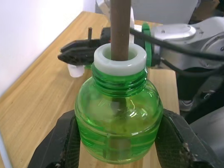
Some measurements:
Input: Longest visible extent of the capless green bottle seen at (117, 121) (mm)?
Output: Around 59 mm
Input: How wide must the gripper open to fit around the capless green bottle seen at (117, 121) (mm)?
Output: Around 41 mm
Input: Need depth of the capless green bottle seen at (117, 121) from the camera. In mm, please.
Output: Around 70 mm
